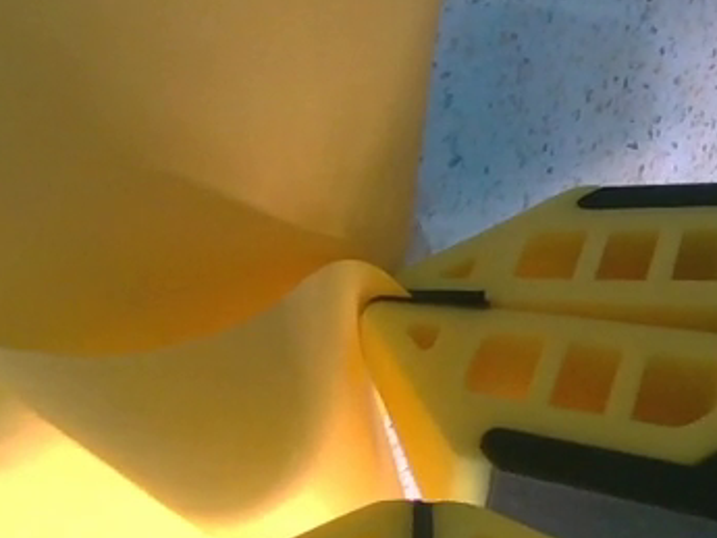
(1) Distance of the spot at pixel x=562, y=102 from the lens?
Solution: approx. 6.3 in
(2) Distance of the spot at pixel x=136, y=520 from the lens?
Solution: approx. 4.7 in
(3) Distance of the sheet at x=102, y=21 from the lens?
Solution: approx. 3.6 in
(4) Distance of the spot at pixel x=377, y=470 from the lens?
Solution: approx. 5.9 in
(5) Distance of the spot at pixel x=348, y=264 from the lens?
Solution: approx. 5.0 in
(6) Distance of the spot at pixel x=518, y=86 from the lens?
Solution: approx. 5.8 in
